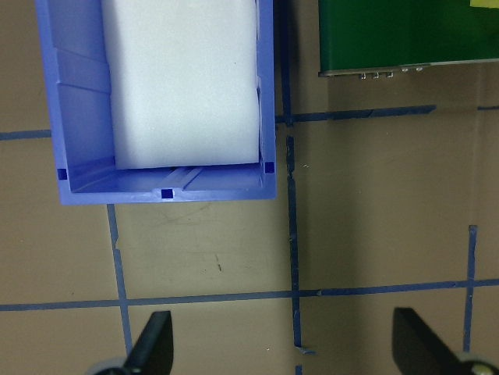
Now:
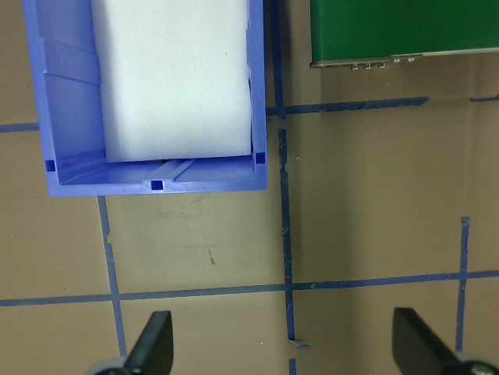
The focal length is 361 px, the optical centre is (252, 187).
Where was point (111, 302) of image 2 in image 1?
[118, 308]
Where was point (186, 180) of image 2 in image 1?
[196, 188]
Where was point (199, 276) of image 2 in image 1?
[206, 282]
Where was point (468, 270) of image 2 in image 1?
[475, 278]
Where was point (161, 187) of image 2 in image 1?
[171, 196]
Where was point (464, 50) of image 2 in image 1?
[472, 60]
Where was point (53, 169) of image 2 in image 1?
[65, 178]
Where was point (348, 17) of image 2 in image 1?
[356, 28]
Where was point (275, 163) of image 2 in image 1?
[283, 171]
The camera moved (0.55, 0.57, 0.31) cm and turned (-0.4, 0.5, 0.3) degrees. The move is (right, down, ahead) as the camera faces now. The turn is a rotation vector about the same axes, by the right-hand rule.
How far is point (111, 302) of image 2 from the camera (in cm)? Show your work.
In image 1: (118, 308)
Lens distortion: small
With the camera's turn undone = (118, 308) rotated by (0.4, -0.5, -0.3) degrees = (115, 306)
Disparity in x = 115 - 111 = 4 px, too small to triangulate
Depth ≈ 49.7 cm
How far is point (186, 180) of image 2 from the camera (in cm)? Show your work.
In image 1: (196, 188)
Lens distortion: small
With the camera's turn undone = (196, 188) rotated by (0.4, -0.5, -0.3) degrees = (193, 186)
Disparity in x = 193 - 186 = 7 px, too small to triangulate
Depth ≈ 34.0 cm
